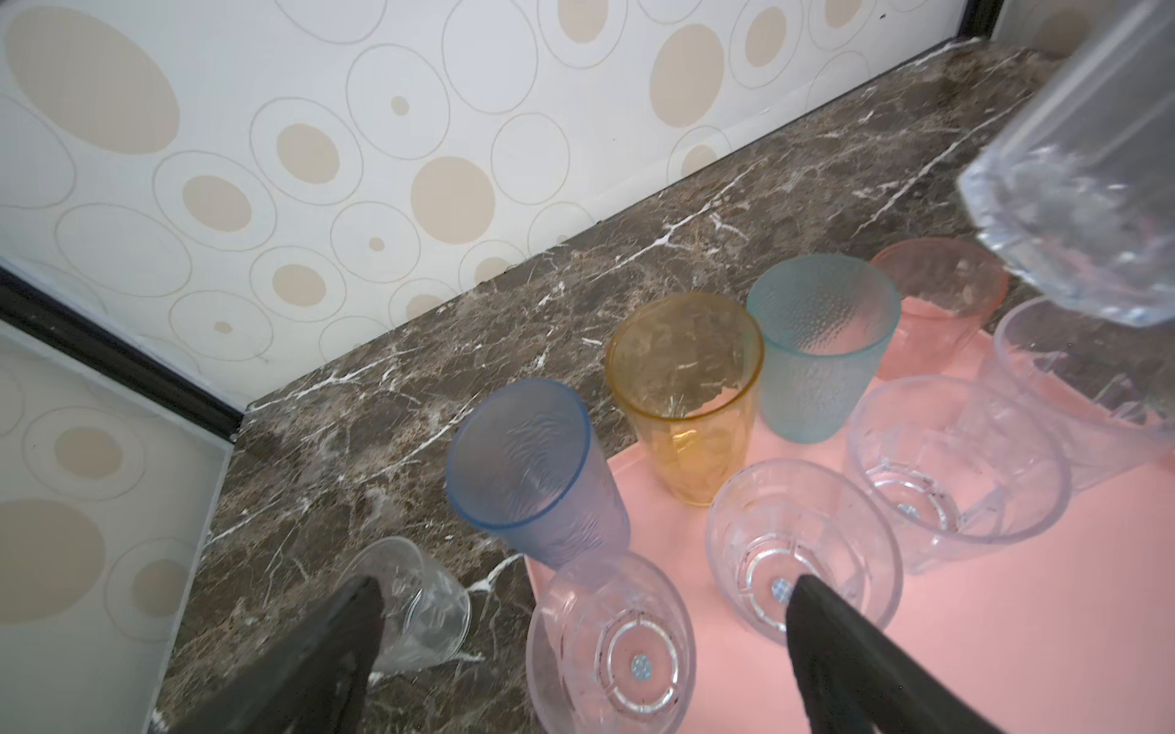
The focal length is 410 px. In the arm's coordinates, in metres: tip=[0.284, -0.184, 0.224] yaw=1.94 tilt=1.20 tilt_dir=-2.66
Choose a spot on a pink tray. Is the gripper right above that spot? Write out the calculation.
Pink tray: pixel (1042, 625)
Where the gripper would land: (681, 696)
Gap right in the picture ~ 0.195 m
Gap up in the picture ~ 0.022 m
Picture right, in the arm's axes = (cos(yaw), sin(yaw)) = (cos(1.94), sin(1.94)) = (-0.361, 0.933)
Picture up, in the arm's axes = (-sin(yaw), cos(yaw)) = (-0.933, -0.361)
Move = gap right * picture right + gap up * picture up = 0.195 * (-0.361, 0.933) + 0.022 * (-0.933, -0.361) = (-0.091, 0.174) m
Goal = tip + move = (0.284, -0.184) + (-0.091, 0.174) = (0.193, -0.010) m
Length of the move = sqrt((-0.091)**2 + 0.174**2) = 0.196 m
Lined up (within 0.02 m)? 0.196 >= 0.02, so no
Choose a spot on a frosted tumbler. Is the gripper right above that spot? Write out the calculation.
Frosted tumbler: pixel (842, 294)
Where the gripper would land: (681, 696)
Gap right in the picture ~ 0.140 m
Gap up in the picture ~ 0.177 m
Picture right, in the arm's axes = (cos(yaw), sin(yaw)) = (cos(1.94), sin(1.94)) = (-0.361, 0.933)
Picture up, in the arm's axes = (-sin(yaw), cos(yaw)) = (-0.933, -0.361)
Move = gap right * picture right + gap up * picture up = 0.140 * (-0.361, 0.933) + 0.177 * (-0.933, -0.361) = (-0.216, 0.067) m
Goal = tip + move = (0.284, -0.184) + (-0.216, 0.067) = (0.068, -0.117) m
Length of the move = sqrt((-0.216)**2 + 0.067**2) = 0.226 m
Lined up (within 0.02 m)? 0.226 >= 0.02, so no
